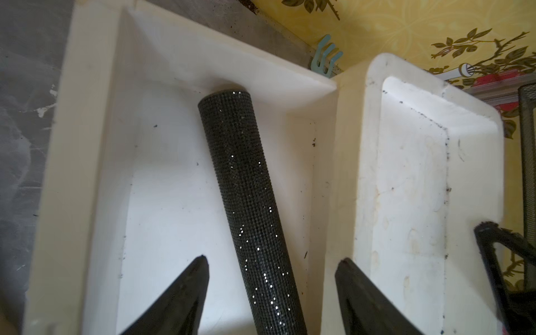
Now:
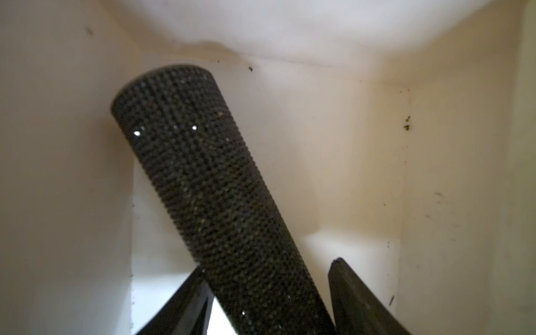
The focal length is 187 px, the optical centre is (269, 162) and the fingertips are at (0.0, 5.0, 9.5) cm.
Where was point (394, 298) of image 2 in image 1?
[307, 253]
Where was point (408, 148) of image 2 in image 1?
[314, 157]
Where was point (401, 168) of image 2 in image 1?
[310, 169]
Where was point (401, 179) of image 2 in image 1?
[309, 178]
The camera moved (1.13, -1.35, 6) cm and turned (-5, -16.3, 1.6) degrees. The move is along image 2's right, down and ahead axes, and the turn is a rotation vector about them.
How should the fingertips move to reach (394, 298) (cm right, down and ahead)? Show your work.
In image 1: (307, 253)
Lens distortion: small
Corrected for the turn = (307, 253) rotated by (5, 16.3, -1.6) degrees = (367, 240)
Parallax in y = 240 - 298 = -58 px
Pixels from centre = 240 - 162 = 78 px
Depth = (focal length * move down - pixels from centre * move ahead) / parallax = (187 * (-1.35) - 78 * 6) / (-58) = (-252.45 - 468) / (-58) = -720.45 / (-58) = 12.4 cm
Right of the camera ~ 8.3 cm
Down from the camera ~ 8.4 cm
From the fingertips = (right, down, depth) - fingertips = (8.3, 8.4, 12.4) - (0.0, 5.0, 9.5) = (8.3, 3.4, 2.9) cm
Would the fingertips close on that exact spot? no
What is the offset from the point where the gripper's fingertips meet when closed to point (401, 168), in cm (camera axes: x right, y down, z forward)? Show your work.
In image 1: (310, 169)
Lens distortion: small
Corrected for the turn = (310, 169) rotated by (5, 16.3, -1.6) degrees = (371, 150)
Parallax in x = 371 - 401 = -30 px
Pixels from centre = 371 - 269 = 102 px
Depth = (focal length * move right - pixels from centre * move ahead) / parallax = (187 * 1.13 - 102 * 6) / (-30) = (211.31 - 612) / (-30) = -400.69 / (-30) = 13.4 cm
Right of the camera = (x - centre x) * depth / focal length = (401 - 269) * 13.4 / 187 = 9.5 cm
Down from the camera = (y - centre y) * depth / focal length = (168 - 162) * 13.4 / 187 = 0.4 cm
From the fingertips = (right, down, depth) - fingertips = (9.5, 0.4, 13.4) - (0.0, 5.0, 9.5) = (9.5, -4.6, 3.9) cm
Would the fingertips close on that exact spot? no
